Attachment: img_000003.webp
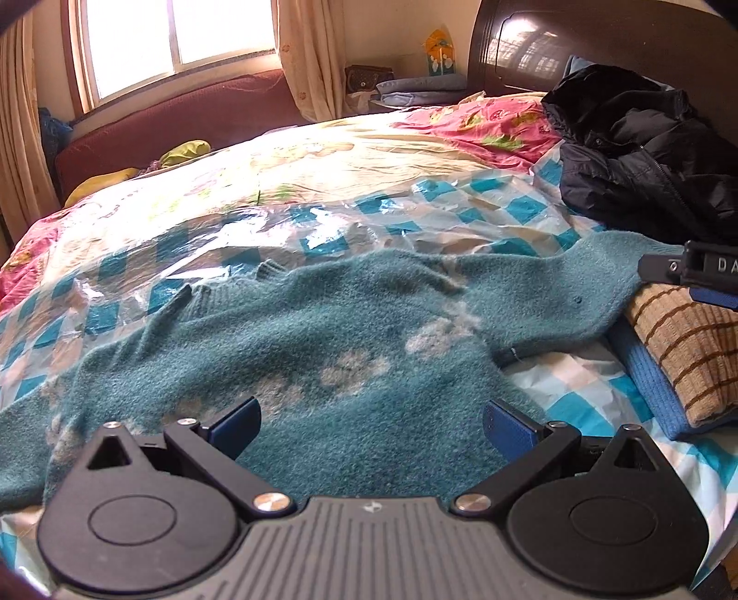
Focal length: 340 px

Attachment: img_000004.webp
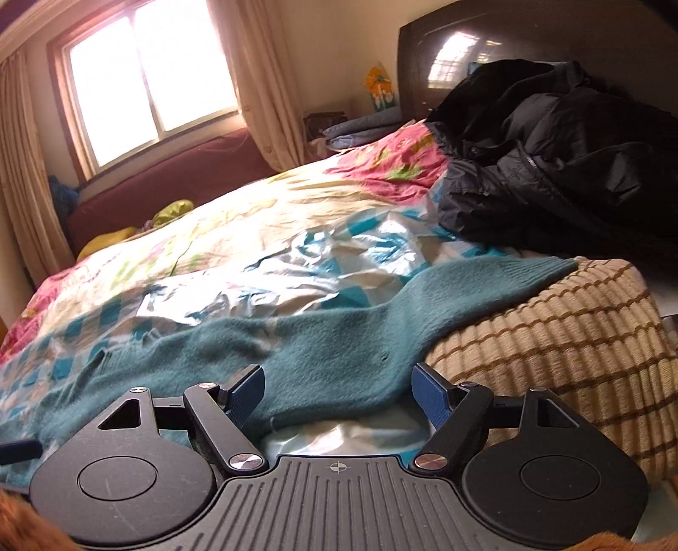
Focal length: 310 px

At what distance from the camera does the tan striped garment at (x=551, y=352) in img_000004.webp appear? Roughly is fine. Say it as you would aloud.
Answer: Sixteen centimetres.
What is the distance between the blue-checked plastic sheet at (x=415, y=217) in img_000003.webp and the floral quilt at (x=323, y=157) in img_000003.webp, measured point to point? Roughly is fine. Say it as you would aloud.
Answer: Forty-two centimetres.
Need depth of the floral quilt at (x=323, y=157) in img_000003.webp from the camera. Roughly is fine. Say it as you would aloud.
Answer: Seventy-six centimetres.
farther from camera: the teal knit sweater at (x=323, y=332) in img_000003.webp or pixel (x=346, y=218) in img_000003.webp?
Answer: Pixel (x=346, y=218) in img_000003.webp.
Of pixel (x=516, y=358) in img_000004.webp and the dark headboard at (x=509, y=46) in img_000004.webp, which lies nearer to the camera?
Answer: Pixel (x=516, y=358) in img_000004.webp.
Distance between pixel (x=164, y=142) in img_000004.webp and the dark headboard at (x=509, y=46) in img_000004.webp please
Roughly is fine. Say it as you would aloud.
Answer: Two hundred twenty-one centimetres.
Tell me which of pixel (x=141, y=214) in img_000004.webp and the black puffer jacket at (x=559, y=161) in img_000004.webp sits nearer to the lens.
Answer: The black puffer jacket at (x=559, y=161) in img_000004.webp.
